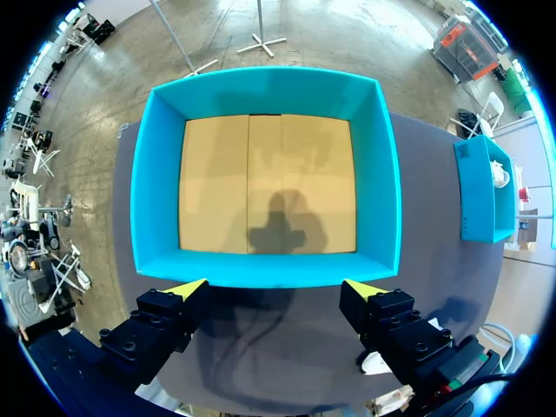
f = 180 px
| true distance the spot at 308,334 to the shoebox seen at 157,174 (millimetres) | 444 |
| closer to viewer the shoebox seen at 157,174 vs the spot at 422,303 | shoebox seen at 157,174 |
| 3D distance between the spot at 363,261 and the spot at 225,61 (millimetres) | 1686 |
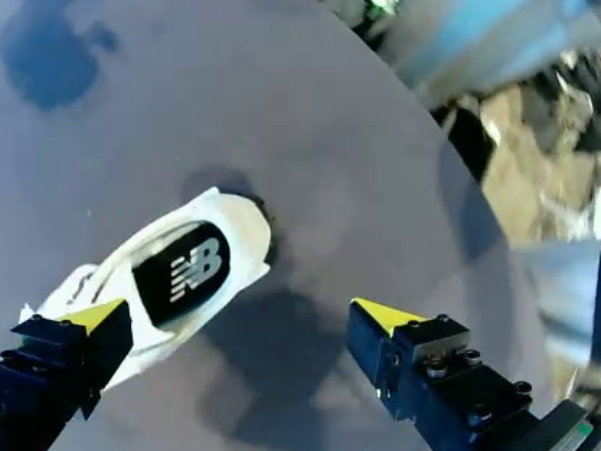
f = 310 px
| true distance the bench seen at 216,95 to the white shoe seen at 188,275 (millimetres) | 180 |
| closer to viewer the spot at 447,275 vs the white shoe seen at 188,275 | white shoe seen at 188,275 |
| 3D distance between the spot at 61,186 and the spot at 447,275 (millimetres) | 442 |
